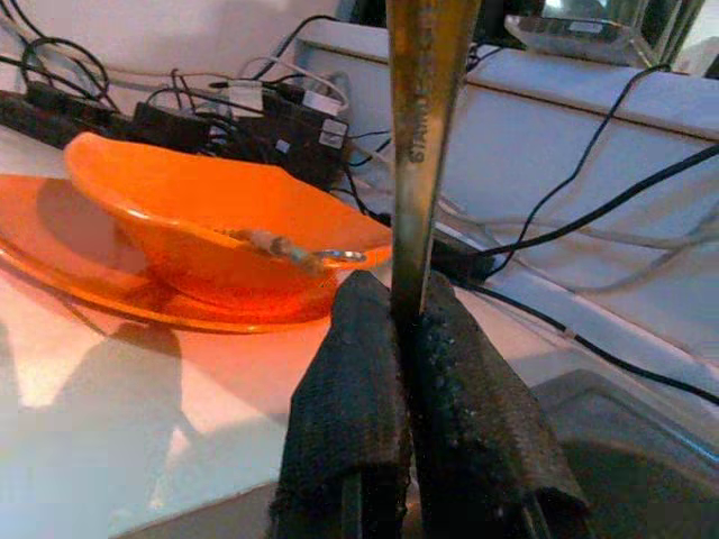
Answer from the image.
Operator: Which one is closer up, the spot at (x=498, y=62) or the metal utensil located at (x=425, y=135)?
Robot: That's the metal utensil located at (x=425, y=135).
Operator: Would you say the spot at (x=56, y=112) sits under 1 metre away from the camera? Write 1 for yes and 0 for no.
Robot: 1
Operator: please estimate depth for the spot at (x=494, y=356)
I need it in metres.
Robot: Close to 0.068 metres.
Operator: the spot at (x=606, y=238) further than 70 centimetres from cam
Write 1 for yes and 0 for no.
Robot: 0
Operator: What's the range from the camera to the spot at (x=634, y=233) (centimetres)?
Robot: Its depth is about 37.8 centimetres.
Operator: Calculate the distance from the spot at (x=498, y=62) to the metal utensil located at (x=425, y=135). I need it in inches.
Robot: They're about 18.3 inches apart.
